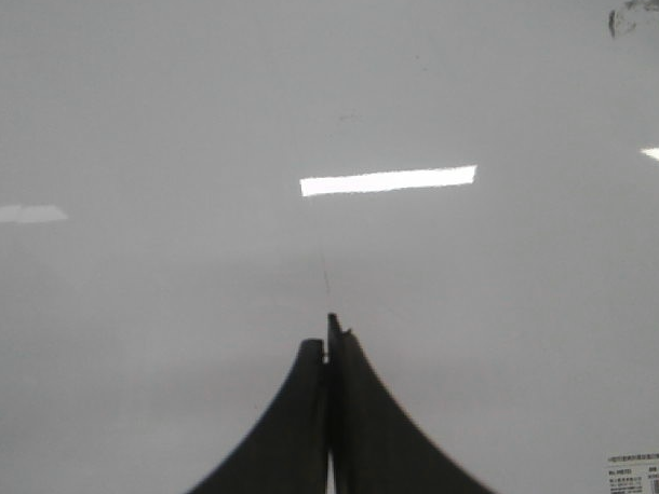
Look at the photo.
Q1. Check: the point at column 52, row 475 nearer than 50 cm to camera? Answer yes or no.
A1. yes

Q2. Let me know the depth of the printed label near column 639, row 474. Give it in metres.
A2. about 0.30 m

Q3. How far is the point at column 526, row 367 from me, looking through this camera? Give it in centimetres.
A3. about 30 cm

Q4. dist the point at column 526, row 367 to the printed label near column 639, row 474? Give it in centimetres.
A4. about 8 cm

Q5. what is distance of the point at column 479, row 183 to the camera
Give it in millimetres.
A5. about 305 mm

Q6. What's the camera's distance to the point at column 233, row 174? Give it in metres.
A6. about 0.31 m

